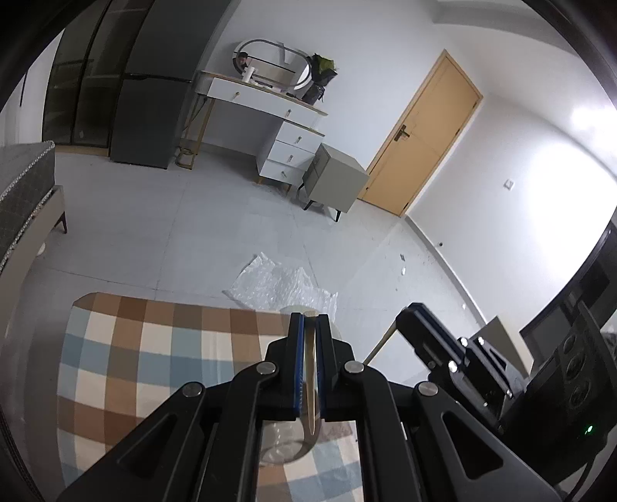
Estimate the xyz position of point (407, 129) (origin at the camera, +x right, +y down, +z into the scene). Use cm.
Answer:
(105.1, -141.4, 207.7)

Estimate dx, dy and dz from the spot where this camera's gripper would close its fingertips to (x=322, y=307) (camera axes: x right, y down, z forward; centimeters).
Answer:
(6.8, 17.2, 98.2)

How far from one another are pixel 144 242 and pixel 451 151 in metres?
3.221

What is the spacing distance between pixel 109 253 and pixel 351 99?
212.0cm

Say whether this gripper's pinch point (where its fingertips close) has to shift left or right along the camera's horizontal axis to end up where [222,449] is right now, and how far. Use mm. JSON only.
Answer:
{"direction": "left", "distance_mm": 21}

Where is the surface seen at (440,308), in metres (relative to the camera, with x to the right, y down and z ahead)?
(1.090, 0.369, 1.720)

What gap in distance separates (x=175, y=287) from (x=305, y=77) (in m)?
1.790

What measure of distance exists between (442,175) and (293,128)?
208.1 cm

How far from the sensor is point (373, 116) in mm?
1904

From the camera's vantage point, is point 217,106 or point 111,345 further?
point 217,106

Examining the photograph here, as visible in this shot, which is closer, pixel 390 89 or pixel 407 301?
pixel 407 301

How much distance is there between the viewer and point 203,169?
60.99 inches

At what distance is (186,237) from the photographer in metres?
1.041

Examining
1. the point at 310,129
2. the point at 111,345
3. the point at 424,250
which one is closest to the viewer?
the point at 111,345

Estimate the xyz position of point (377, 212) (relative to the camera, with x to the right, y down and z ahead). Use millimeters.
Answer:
(812, -586, 2644)

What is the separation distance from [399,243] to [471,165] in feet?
4.560

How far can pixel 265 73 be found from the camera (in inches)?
54.48

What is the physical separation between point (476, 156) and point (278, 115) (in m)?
2.302

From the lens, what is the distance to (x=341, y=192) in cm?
170.4

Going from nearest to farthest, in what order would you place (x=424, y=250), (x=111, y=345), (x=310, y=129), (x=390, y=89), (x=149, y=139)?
1. (x=111, y=345)
2. (x=149, y=139)
3. (x=310, y=129)
4. (x=390, y=89)
5. (x=424, y=250)

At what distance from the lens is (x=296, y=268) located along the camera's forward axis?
1.156m

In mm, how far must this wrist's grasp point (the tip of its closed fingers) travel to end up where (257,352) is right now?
374

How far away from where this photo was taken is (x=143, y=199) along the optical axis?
105.9 centimetres

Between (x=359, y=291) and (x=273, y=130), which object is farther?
(x=273, y=130)

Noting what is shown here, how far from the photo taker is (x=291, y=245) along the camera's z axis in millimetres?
1399

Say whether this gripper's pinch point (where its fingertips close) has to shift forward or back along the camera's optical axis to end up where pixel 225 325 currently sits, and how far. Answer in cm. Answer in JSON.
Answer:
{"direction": "forward", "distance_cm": 33.5}

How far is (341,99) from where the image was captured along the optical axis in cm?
171.7
